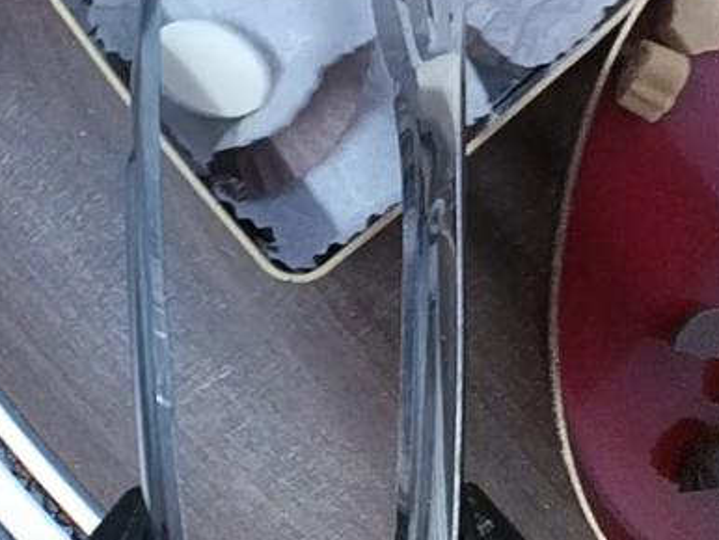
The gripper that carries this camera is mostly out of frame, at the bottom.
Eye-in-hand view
> what sideways move puts the gripper in line with the chocolate located at (x=712, y=332)?
Right 14.6 centimeters.
> Are my finger tips less than 30 centimeters off from the red plate located at (x=686, y=200)? Write 1 for yes and 0 for no.
1
> Measured only along the gripper's pointing direction, how far away from the fingertips is the chocolate located at (x=712, y=332)?
About 8.5 centimeters.
